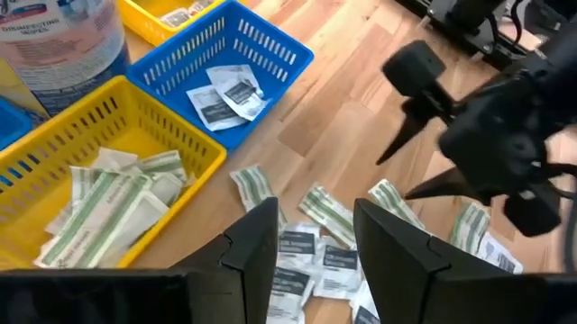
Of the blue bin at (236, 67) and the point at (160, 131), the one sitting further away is the blue bin at (236, 67).
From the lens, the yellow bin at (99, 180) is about 21.7 centimeters away.
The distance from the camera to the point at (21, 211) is 22.2 centimeters.
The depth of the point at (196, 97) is 30.6 centimeters.
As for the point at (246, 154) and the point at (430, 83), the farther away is the point at (246, 154).
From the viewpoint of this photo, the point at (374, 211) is 9.2 centimeters away.
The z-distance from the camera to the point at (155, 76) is 26.9 centimeters.
